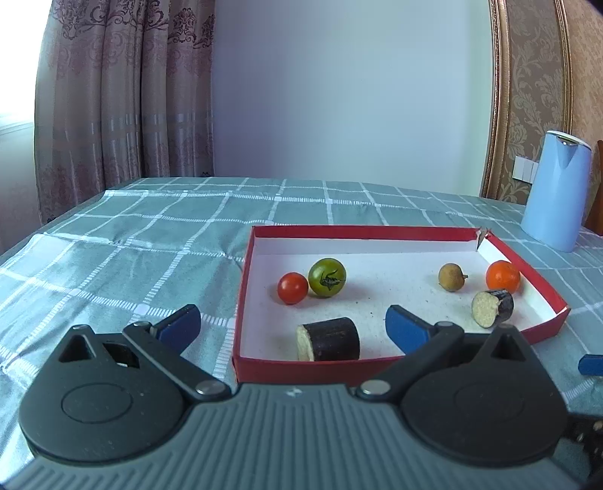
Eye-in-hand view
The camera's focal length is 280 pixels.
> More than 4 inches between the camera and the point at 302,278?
Yes.
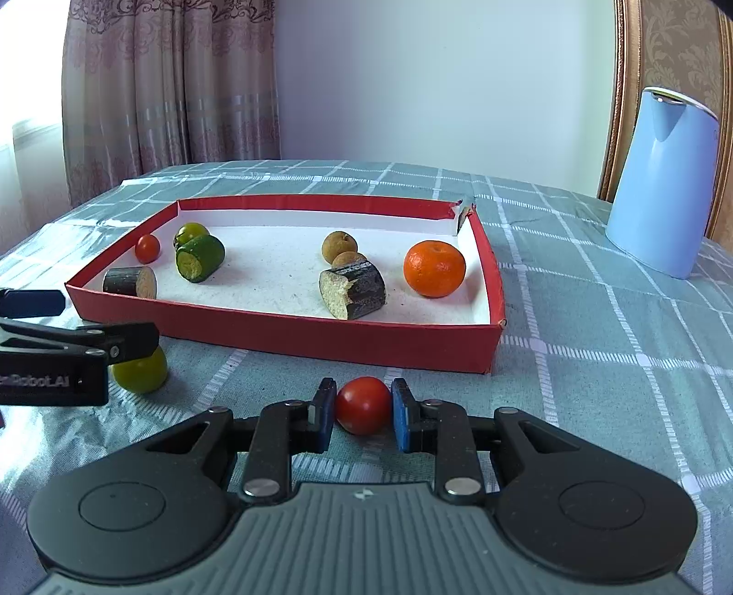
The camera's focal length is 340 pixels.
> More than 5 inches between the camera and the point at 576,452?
No.
